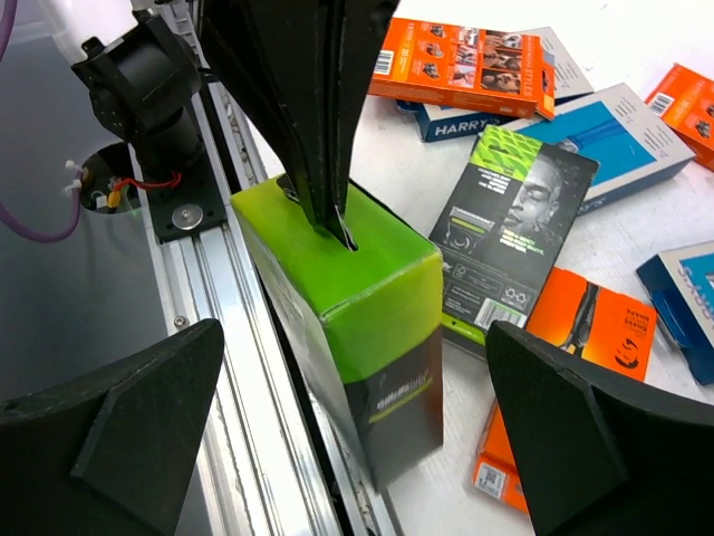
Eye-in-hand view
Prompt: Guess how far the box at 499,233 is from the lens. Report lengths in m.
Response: 0.35

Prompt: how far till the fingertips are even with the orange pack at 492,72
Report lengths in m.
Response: 0.36

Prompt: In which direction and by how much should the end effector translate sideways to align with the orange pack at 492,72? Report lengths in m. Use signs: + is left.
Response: -0.14

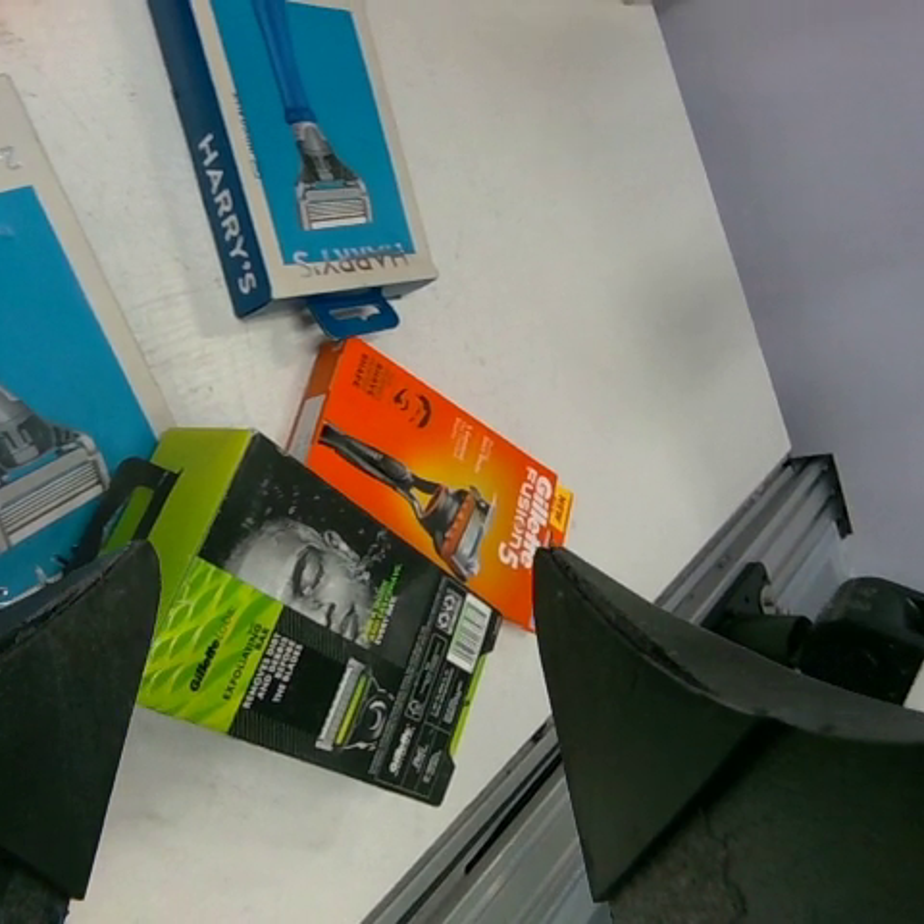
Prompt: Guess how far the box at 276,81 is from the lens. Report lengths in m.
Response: 0.36

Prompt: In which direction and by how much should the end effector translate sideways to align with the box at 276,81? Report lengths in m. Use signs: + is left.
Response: 0.05

